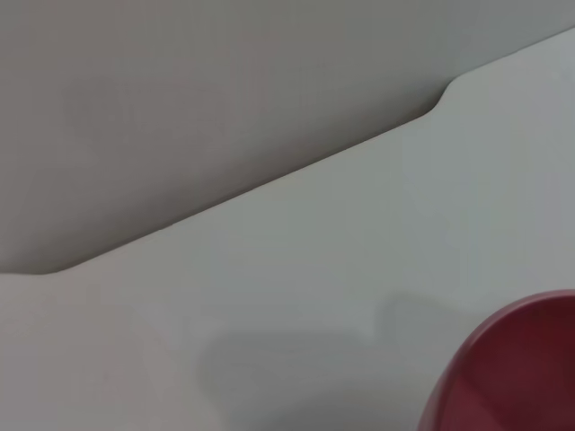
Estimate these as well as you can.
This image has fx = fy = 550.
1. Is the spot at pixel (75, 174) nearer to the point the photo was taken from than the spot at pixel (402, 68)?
yes
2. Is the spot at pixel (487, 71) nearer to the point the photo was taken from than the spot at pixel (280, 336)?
no
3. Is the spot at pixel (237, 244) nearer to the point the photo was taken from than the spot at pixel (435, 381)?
no
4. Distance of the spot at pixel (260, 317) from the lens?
about 352 millimetres
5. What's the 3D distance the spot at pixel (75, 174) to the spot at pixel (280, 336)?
about 167 millimetres
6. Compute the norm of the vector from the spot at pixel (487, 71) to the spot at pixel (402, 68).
about 98 millimetres
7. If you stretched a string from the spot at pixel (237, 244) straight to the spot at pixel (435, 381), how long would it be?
about 157 millimetres
